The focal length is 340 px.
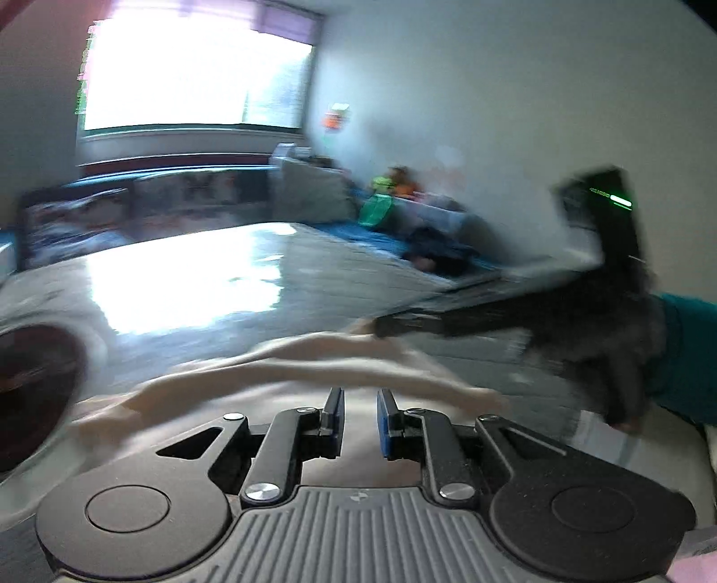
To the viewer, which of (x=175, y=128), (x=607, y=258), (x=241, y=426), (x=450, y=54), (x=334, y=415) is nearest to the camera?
(x=241, y=426)

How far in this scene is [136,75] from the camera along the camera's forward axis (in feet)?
5.241

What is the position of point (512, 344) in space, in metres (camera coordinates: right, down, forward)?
(0.185, 0.038, 0.374)

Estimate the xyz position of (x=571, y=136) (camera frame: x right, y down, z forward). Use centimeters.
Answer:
(118.2, -99.5, 138.4)

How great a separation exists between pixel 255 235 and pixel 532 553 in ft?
2.150

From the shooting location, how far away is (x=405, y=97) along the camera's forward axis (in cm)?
203.7

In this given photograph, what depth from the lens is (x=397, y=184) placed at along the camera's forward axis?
225.5 cm

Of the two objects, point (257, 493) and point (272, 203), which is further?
point (272, 203)

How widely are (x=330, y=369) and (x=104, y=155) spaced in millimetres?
2596

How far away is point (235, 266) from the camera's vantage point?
0.464m

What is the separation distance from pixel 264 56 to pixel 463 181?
7.127 feet

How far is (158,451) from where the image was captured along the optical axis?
68 mm

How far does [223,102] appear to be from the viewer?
2.259 metres

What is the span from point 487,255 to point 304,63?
8.451 ft

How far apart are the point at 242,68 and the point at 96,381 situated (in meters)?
3.095

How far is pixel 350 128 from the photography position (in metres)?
2.472

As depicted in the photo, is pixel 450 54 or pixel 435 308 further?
pixel 450 54

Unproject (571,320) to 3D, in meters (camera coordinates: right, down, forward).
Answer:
(0.131, 0.004, 0.175)

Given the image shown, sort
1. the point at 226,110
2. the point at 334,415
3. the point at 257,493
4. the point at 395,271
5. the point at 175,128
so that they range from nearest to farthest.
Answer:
the point at 257,493, the point at 334,415, the point at 395,271, the point at 175,128, the point at 226,110

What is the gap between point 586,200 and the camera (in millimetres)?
155

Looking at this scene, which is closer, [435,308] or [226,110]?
[435,308]

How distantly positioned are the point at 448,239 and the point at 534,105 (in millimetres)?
1019

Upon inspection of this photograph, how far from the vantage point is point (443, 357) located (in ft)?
1.077
